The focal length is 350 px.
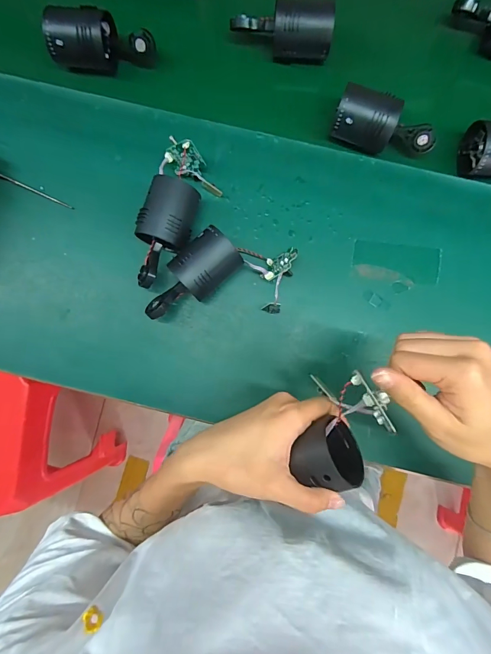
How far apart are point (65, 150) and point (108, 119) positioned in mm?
65

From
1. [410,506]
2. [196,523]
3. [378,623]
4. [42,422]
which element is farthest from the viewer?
[410,506]

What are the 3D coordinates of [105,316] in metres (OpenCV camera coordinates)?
(-0.164, -0.013, 0.411)

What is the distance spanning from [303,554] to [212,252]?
271mm

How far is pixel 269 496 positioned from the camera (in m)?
0.25

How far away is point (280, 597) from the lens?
0.22m

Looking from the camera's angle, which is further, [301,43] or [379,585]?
[301,43]

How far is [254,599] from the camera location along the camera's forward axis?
213 millimetres

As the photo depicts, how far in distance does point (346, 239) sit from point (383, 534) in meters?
0.30

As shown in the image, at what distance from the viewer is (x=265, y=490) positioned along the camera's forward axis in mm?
249

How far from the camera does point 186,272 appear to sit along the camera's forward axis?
0.36 metres

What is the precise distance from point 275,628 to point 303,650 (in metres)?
0.02

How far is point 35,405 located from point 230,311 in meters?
0.52

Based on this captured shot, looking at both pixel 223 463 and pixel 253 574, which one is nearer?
pixel 253 574

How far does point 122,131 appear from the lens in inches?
16.98

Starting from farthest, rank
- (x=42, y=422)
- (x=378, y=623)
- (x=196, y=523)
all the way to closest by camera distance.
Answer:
(x=42, y=422), (x=196, y=523), (x=378, y=623)

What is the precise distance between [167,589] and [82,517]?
0.19 metres

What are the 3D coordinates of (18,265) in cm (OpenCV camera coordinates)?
(-26.7, -7.3, 41.6)

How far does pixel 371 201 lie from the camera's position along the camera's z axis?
416 mm

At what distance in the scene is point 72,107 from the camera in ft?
1.41

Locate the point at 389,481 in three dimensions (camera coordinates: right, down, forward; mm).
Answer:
(477, 511, 1170)

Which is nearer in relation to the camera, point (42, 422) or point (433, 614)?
point (433, 614)

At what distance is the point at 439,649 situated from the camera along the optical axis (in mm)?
196
